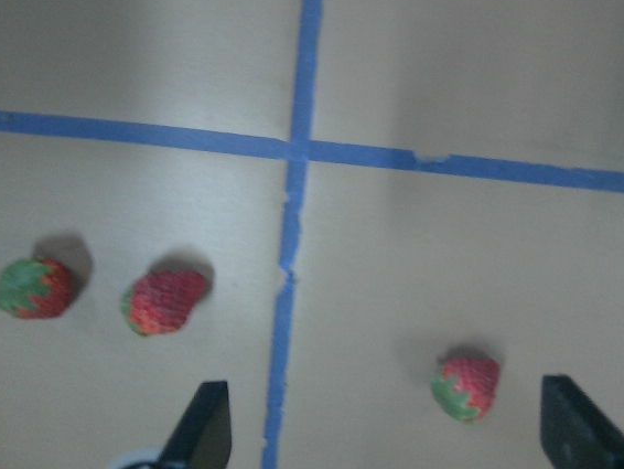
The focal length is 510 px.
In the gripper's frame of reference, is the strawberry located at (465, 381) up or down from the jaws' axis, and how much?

3.7 centimeters down

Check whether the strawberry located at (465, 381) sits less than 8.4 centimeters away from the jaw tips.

nope

